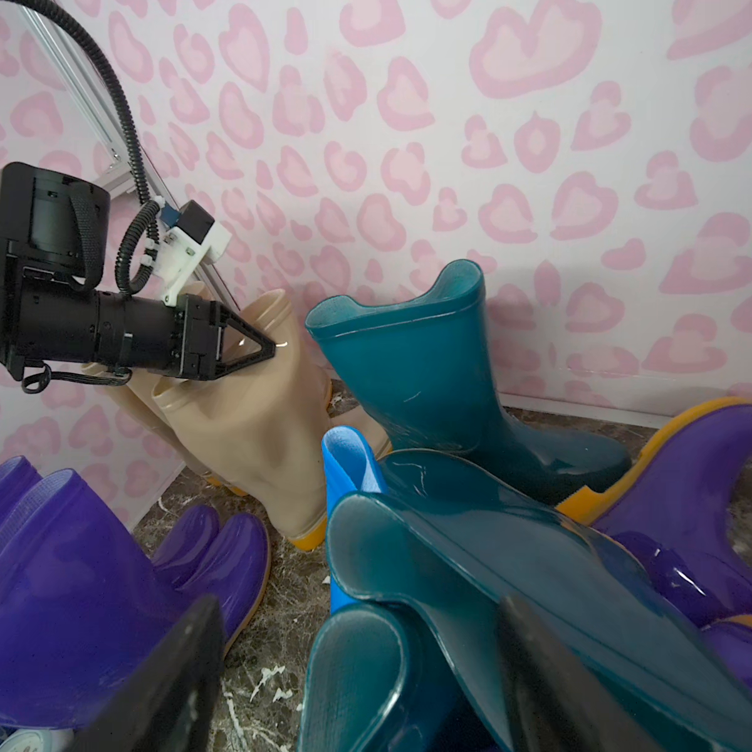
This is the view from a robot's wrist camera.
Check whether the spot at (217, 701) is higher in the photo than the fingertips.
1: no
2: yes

1: no

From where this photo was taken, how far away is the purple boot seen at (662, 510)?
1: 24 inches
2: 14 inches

2: 14 inches

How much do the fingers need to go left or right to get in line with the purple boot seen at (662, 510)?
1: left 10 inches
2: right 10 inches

2: right 10 inches

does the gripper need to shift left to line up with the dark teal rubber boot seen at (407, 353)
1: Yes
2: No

2: No

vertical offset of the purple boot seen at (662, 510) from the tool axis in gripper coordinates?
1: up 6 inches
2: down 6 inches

2: down 6 inches

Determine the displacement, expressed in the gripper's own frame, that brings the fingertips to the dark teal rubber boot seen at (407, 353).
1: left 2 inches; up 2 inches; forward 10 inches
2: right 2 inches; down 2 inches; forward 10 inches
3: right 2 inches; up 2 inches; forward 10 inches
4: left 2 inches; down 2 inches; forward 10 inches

2: right 2 inches; down 2 inches; forward 10 inches

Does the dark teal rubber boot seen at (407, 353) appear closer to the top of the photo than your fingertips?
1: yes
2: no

1: yes

